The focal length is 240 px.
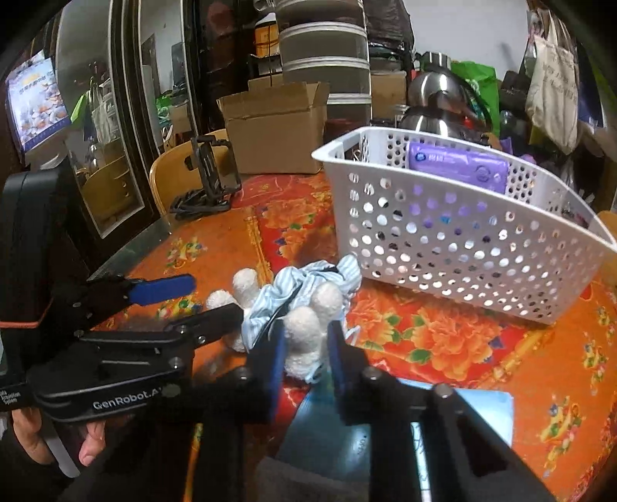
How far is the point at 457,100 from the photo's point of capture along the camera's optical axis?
0.918ft

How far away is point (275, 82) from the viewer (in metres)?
0.841

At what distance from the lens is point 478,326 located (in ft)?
0.576

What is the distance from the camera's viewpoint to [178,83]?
1.016 meters

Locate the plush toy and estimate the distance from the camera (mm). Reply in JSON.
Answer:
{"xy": [305, 332], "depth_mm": 123}

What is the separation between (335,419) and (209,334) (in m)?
0.090

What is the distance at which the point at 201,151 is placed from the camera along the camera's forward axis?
32.7 centimetres

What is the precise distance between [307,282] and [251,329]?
52mm

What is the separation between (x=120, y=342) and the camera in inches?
3.31

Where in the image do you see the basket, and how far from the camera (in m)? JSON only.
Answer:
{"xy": [463, 251], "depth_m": 0.148}

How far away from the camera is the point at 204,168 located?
1.109ft

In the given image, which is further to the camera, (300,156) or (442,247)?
(300,156)

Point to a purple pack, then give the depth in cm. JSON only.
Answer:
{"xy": [459, 166], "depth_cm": 19.4}

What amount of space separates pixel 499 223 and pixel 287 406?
0.642 ft

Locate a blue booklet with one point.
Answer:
(482, 409)

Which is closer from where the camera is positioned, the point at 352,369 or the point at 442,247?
the point at 352,369

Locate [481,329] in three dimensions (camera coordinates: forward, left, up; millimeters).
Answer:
(172, -164, -61)

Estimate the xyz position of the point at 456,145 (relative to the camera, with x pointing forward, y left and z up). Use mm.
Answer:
(248, -206, 165)

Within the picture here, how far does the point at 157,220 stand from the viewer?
1.324 ft

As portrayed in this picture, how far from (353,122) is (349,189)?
367mm

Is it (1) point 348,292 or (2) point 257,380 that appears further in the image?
(1) point 348,292
